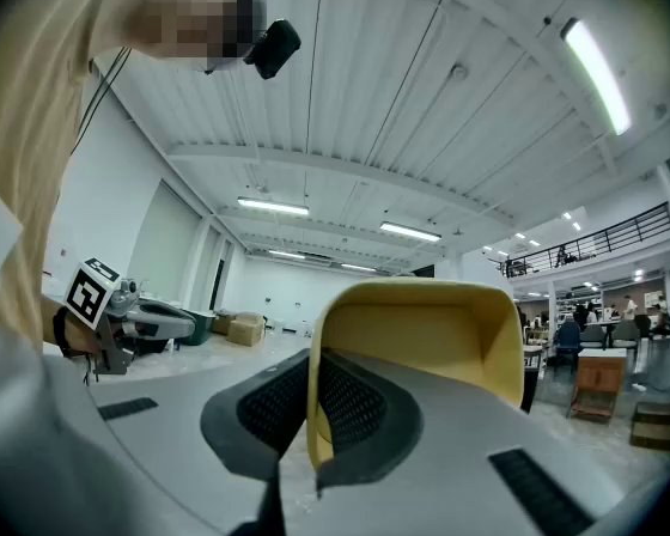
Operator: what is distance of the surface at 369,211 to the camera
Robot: 309.9 cm
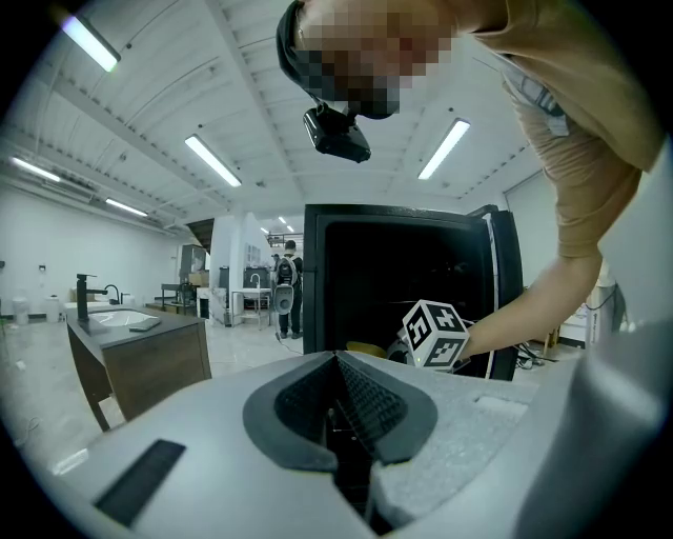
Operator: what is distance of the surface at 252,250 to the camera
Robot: 433.1 cm
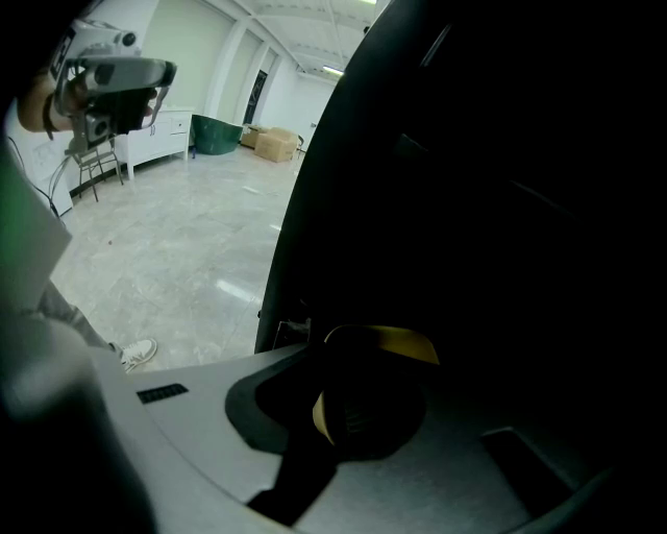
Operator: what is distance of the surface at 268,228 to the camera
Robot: 141.6 cm
